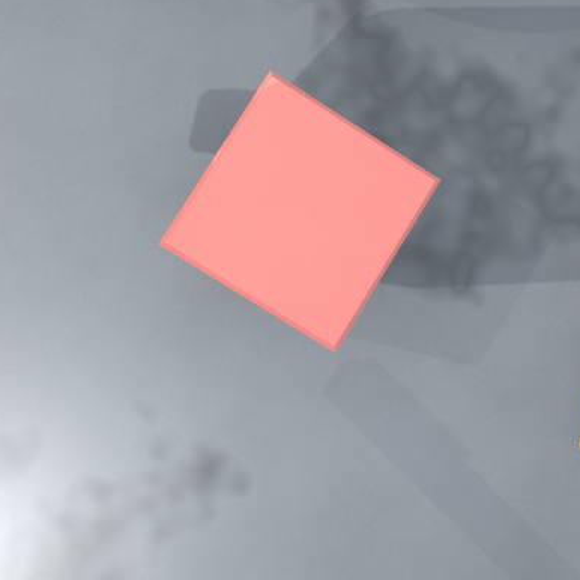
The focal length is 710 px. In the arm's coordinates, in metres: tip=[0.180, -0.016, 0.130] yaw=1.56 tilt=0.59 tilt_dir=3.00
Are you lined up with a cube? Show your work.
Cube: at (301, 212)
Spot straight below the gripper: (300, 317)
Error right in the picture: about 0.000 m
Error up in the picture: about 0.019 m
Picture right, in the arm's axes = (cos(yaw), sin(yaw)) = (cos(1.56), sin(1.56)) = (0.011, 1.000)
Picture up, in the arm's axes = (-sin(yaw), cos(yaw)) = (-1.000, 0.011)
Move = error right * picture right + error up * picture up = 0.000 * (0.011, 1.000) + 0.019 * (-1.000, 0.011) = (-0.019, 0.000) m
Goal = tip + move = (0.180, -0.016) + (-0.019, 0.000) = (0.161, -0.016) m
Distance to move = sqrt((-0.019)^2 + 0.000^2) = 0.019 m
Lined up (within 0.02 m)? 0.019 < 0.02, so yes
